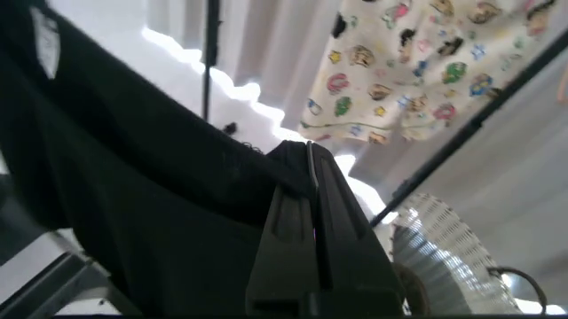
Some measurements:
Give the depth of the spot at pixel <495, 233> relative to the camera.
110.0 cm.
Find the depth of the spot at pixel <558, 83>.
74.5 cm.
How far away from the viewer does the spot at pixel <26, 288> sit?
41.4 cm.
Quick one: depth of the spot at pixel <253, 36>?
129.9 cm.
